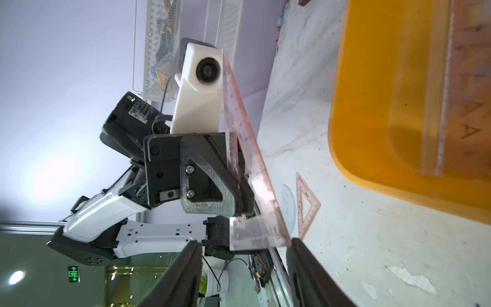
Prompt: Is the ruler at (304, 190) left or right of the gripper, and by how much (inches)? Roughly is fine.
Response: 4 in to the right

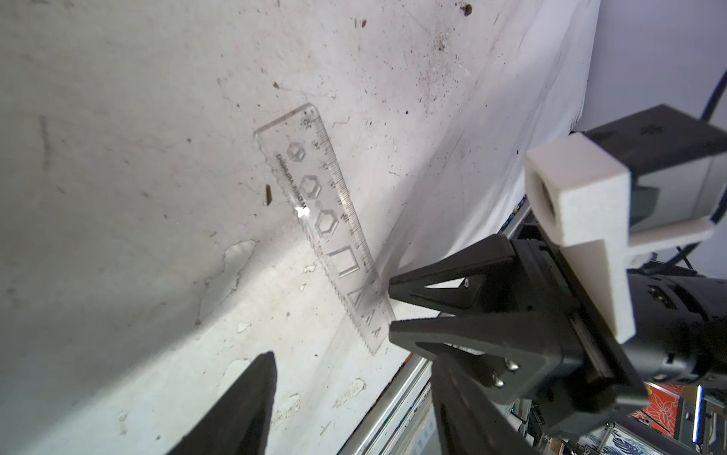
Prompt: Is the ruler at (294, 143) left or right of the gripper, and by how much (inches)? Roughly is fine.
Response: 1 in to the left

